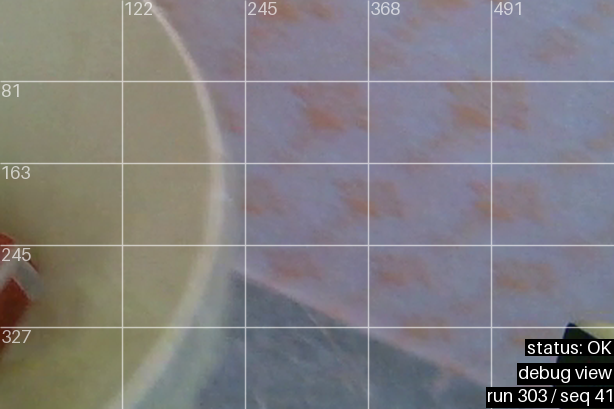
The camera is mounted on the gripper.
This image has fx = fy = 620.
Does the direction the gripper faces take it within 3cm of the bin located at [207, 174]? no
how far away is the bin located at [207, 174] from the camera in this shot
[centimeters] 24.5cm
